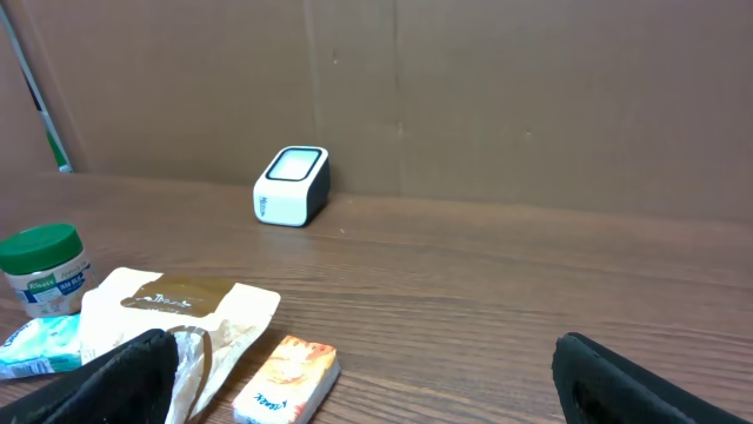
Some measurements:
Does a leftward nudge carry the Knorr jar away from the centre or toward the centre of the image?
away from the centre
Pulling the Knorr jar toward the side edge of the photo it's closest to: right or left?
left
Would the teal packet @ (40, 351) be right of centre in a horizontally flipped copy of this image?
yes
